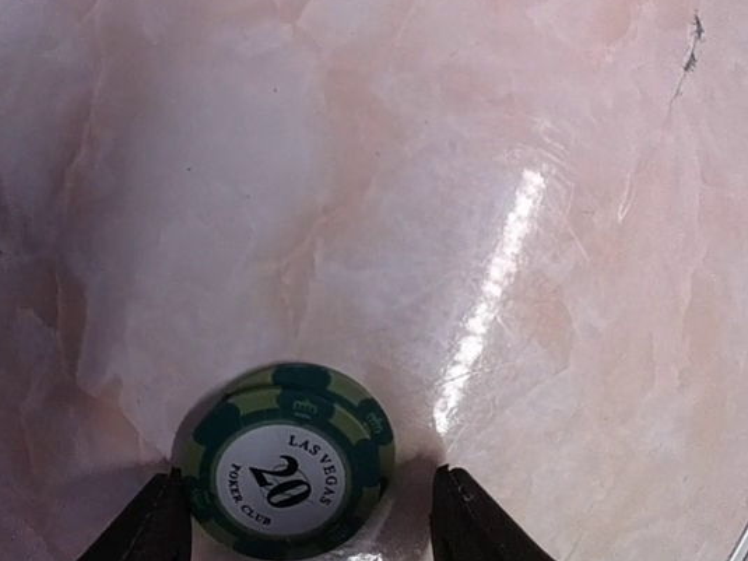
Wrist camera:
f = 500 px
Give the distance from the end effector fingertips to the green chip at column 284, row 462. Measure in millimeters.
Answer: 13
